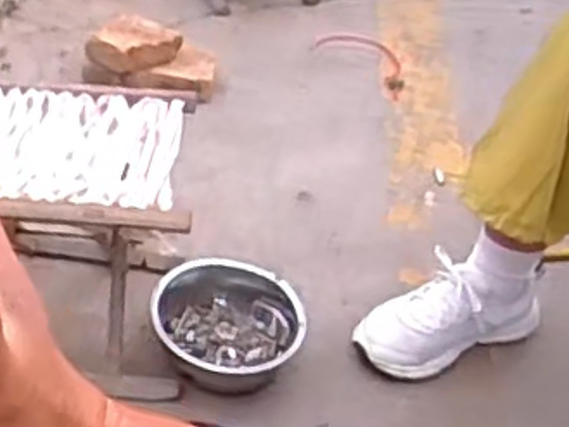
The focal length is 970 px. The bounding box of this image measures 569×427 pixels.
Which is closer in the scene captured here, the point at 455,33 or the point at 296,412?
the point at 296,412

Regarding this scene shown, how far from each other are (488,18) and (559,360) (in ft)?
2.97

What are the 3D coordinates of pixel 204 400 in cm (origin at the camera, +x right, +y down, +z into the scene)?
(-9.6, 21.8, 114.7)

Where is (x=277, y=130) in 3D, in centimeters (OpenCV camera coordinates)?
(-1.6, -13.6, 161.1)

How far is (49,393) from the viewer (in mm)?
285

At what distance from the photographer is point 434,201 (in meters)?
1.41

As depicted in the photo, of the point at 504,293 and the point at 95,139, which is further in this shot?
the point at 504,293

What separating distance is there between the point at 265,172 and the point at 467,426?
50.7 cm

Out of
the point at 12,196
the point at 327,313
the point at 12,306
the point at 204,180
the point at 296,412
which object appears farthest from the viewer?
the point at 204,180

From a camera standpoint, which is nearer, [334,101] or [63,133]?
[63,133]

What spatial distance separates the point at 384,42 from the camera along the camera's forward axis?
1.88m

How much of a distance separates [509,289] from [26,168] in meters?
0.59

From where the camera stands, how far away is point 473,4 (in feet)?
6.73

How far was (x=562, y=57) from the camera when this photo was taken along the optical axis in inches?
40.09

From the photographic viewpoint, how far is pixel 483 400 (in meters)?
1.24

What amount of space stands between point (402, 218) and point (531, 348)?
258 millimetres

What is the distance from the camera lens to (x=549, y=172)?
1048 millimetres

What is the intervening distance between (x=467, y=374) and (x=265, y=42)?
0.77m

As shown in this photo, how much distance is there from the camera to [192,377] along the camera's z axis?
114.4 centimetres

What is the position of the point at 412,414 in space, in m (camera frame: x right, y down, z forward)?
(0.139, 0.232, 1.204)

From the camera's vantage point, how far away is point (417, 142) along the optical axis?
1662 mm

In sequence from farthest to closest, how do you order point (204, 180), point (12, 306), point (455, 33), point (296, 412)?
point (455, 33), point (204, 180), point (296, 412), point (12, 306)

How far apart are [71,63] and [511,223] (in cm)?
90.3
